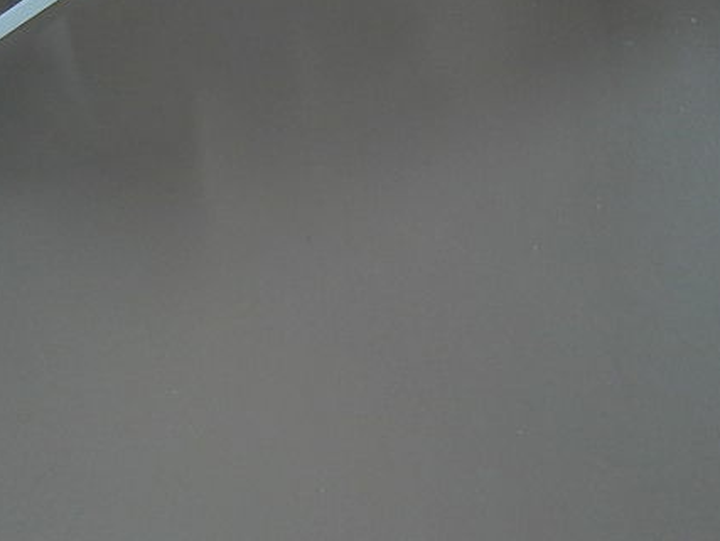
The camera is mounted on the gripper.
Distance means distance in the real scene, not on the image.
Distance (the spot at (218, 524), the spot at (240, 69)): 22.2 centimeters.
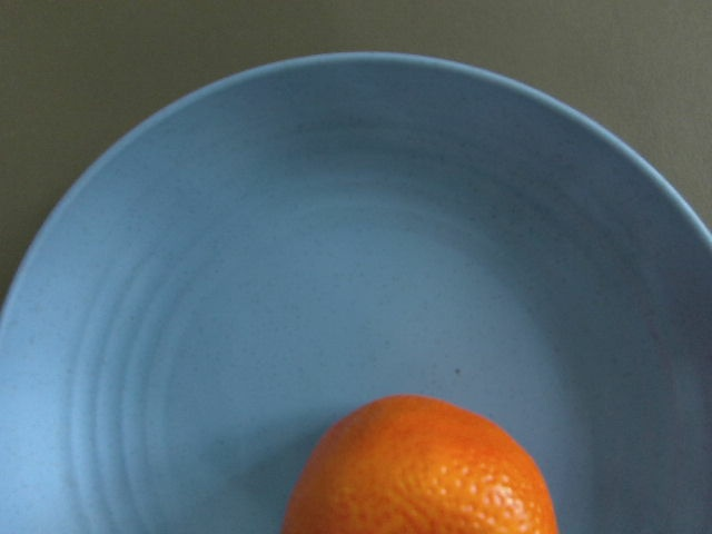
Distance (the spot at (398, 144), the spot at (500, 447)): 9.1 centimeters.
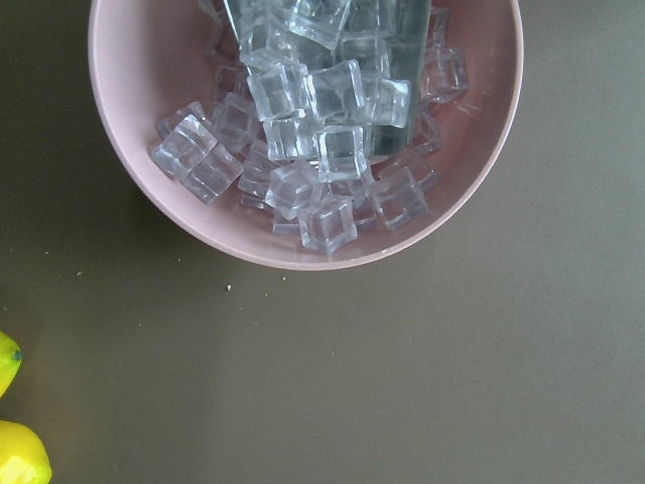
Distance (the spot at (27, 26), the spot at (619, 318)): 45.2 centimeters.
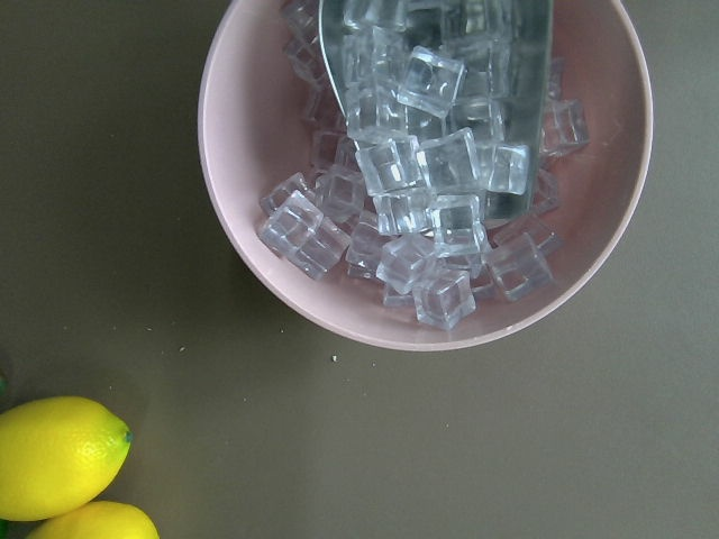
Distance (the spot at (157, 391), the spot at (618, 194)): 29.6 centimeters.
